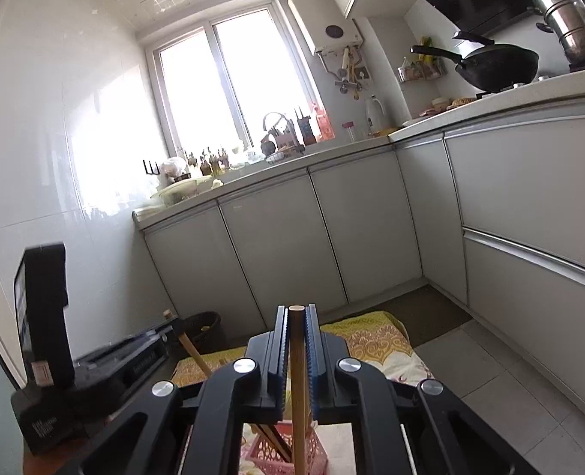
how far away is point [153, 156] from the camera in this shot

roughly 4.7 ft

how far away is point [442, 227] from the camera in this shot

roughly 2.9 ft

how far away is point [139, 368] from the camera in this shot

roughly 0.4 ft

how far away is point [201, 98] from the camera in this shot

roughly 5.3 ft

how far away is point [220, 40] from the camera in this shot

roughly 5.0 ft

how far away is point [212, 57] from the camera in this shot

roughly 5.1 ft

Say the depth of point [454, 306].

roughly 3.2 ft

